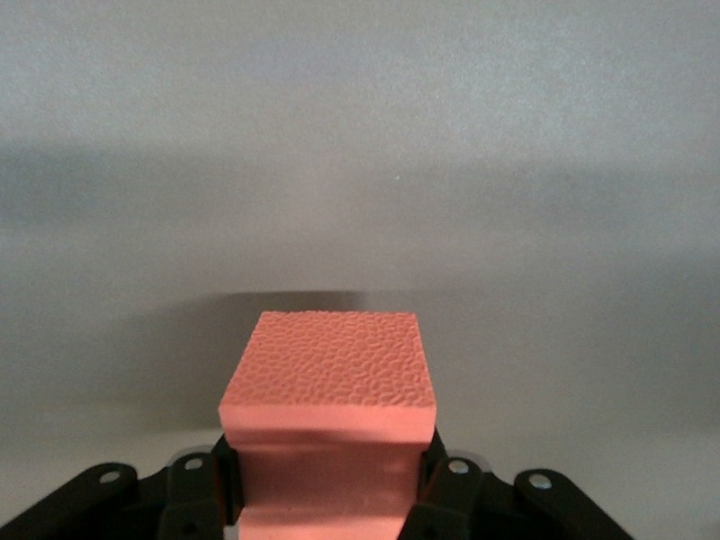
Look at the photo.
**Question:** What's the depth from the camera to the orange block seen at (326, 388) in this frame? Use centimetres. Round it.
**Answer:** 12cm

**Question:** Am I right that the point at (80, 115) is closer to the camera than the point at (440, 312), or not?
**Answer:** yes

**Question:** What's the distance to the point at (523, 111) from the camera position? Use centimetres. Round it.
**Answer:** 20cm

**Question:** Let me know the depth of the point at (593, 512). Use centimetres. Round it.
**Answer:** 10cm

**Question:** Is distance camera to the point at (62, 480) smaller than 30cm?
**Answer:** yes

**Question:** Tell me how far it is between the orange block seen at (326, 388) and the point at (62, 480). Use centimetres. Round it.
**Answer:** 19cm

